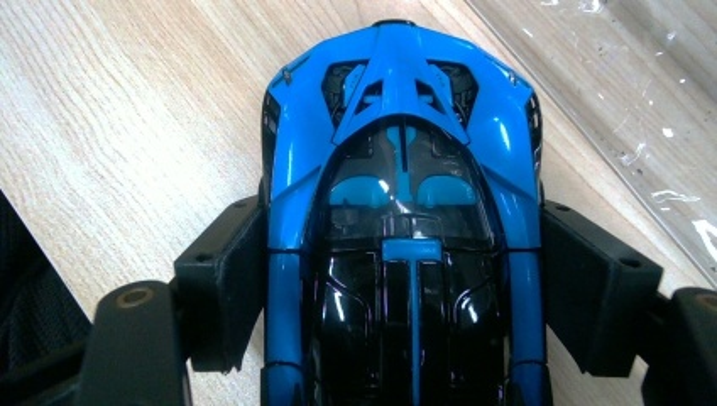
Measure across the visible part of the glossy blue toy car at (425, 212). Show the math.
Physical span ≈ 5.3 cm
Edges: (269, 214), (538, 211)
Span in pixels = √((538 - 269)² + (214 - 211)²) = 269 px
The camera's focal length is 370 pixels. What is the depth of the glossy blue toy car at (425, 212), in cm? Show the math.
Distance = focal length × physical span / span in pixels = 370 × 5.3 / 269 = 7.3 cm
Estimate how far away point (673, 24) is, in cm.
11.7
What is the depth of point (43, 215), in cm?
10.8
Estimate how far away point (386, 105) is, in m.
0.07
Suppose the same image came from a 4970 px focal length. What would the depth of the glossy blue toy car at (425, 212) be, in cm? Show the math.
Distance = focal length × physical span / span in pixels = 4970 × 5.3 / 269 = 97.9 cm
